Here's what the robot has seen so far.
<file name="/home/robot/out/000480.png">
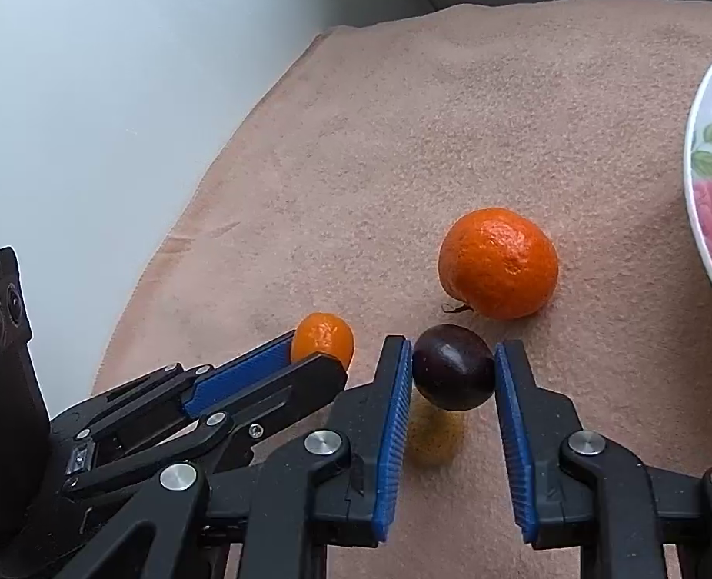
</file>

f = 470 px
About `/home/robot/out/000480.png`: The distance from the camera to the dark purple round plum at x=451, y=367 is 5 inches.
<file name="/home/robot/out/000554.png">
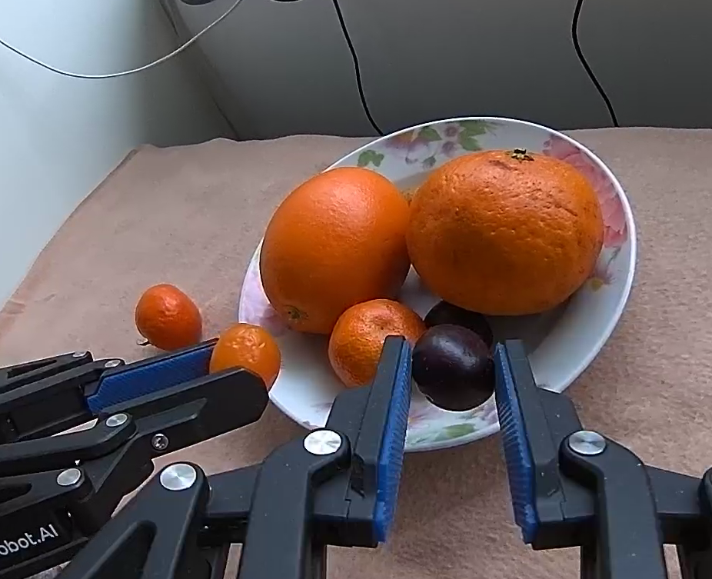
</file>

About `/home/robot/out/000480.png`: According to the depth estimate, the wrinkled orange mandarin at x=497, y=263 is 5 inches from the camera.
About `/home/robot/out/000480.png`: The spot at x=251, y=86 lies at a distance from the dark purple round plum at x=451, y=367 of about 14 inches.
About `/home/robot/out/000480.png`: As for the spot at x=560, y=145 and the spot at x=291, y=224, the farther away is the spot at x=291, y=224.
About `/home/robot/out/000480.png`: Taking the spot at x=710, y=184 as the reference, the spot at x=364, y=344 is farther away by 4 inches.
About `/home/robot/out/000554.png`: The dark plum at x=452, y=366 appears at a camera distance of 5 inches.
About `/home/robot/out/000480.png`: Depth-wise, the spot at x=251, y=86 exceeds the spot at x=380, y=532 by 13 inches.
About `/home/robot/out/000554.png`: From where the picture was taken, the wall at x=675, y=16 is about 10 inches away.
